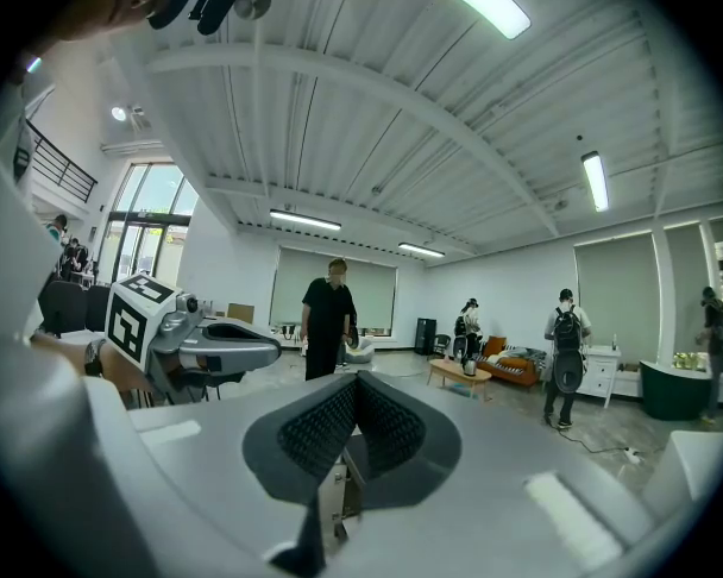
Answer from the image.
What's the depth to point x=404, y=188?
That's 227.0 cm.
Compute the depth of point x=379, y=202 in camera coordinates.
Its depth is about 269.9 cm.
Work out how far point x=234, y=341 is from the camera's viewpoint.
It's 16.1 cm away.
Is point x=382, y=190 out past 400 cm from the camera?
no
